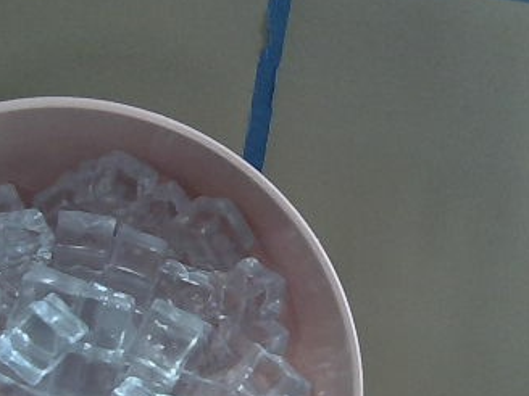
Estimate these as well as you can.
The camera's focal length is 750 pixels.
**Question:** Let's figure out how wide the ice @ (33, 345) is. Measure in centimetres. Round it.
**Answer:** About 2 centimetres across.

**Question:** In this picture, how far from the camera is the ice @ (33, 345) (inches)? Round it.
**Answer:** The depth is 11 inches.

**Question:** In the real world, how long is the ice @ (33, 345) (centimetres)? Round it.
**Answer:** It comes to about 3 centimetres.

